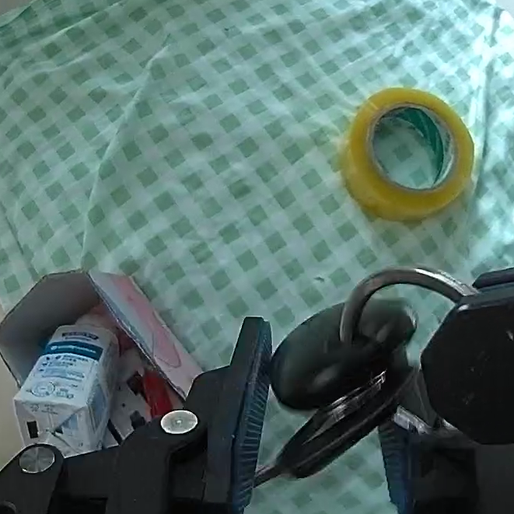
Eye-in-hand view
**Am I right that the yellow tape roll is wider than 20 cm? True or false?**
False.

**how far away is the green checked cloth from the camera in this shot
Report lengths in cm. Just the number.**
41.7

